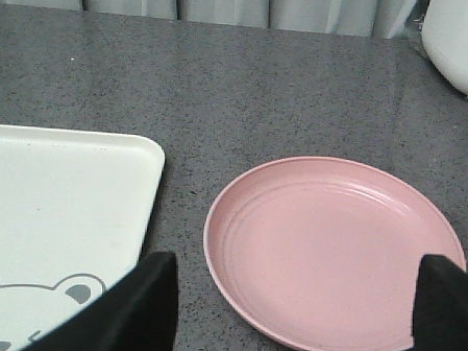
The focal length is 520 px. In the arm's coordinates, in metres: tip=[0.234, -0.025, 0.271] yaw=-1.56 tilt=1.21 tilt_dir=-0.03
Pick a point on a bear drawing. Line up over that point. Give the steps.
Bear drawing: at (9, 317)
Where the gripper would land: below the image
Error right in the image ~ -0.157 m
Error up in the image ~ 0.115 m
Image right, in the arm's axes = (cos(yaw), sin(yaw)) = (cos(-1.56), sin(-1.56)) = (0.011, -1.000)
Image up, in the arm's axes = (-sin(yaw), cos(yaw)) = (1.000, 0.011)
Move = error right * image right + error up * image up = -0.157 * (0.011, -1.000) + 0.115 * (1.000, 0.011) = (0.113, 0.158) m
Target = tip + move = (0.234, -0.025) + (0.113, 0.158) = (0.347, 0.133) m
Distance to move = sqrt(0.113**2 + 0.158**2) = 0.194 m
Lined up before moving (within 0.02 m)? 0.194 >= 0.02, so no
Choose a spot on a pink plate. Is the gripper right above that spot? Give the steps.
Pink plate: at (315, 241)
Where the gripper would land: below the image
Error right in the image ~ 0.044 m
Error up in the image ~ 0.198 m
Image right, in the arm's axes = (cos(yaw), sin(yaw)) = (cos(-1.56), sin(-1.56)) = (0.011, -1.000)
Image up, in the arm's axes = (-sin(yaw), cos(yaw)) = (1.000, 0.011)
Move = error right * image right + error up * image up = 0.044 * (0.011, -1.000) + 0.198 * (1.000, 0.011) = (0.198, -0.042) m
Target = tip + move = (0.234, -0.025) + (0.198, -0.042) = (0.432, -0.067) m
Distance to move = sqrt(0.198**2 + (-0.042)**2) = 0.202 m
Lined up (within 0.02 m)? 0.202 >= 0.02, so no
